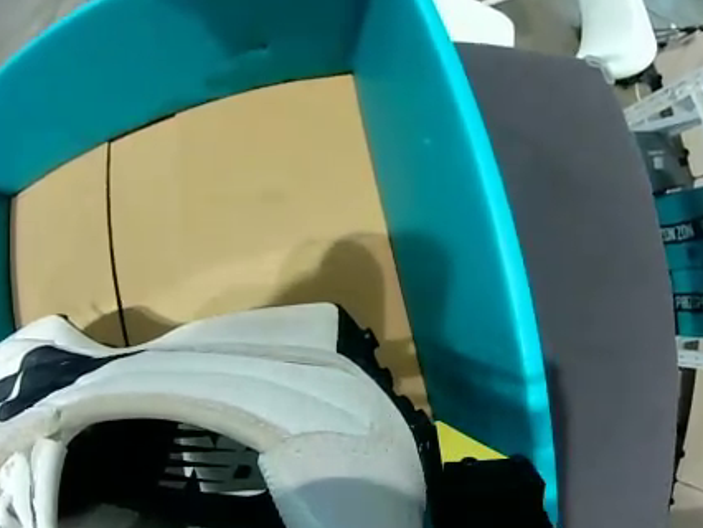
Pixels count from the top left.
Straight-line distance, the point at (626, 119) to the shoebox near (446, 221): 35.3 centimetres.
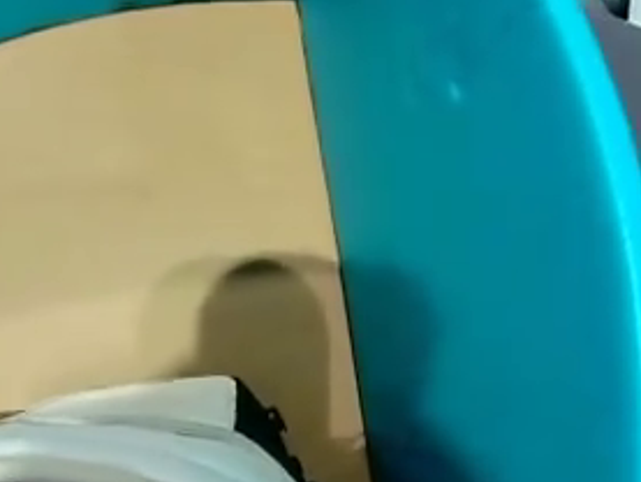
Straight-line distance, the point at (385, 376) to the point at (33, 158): 16.2 centimetres.
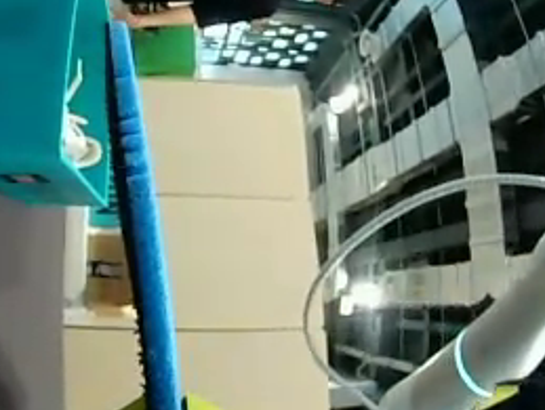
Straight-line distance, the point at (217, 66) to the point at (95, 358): 717.5 centimetres.
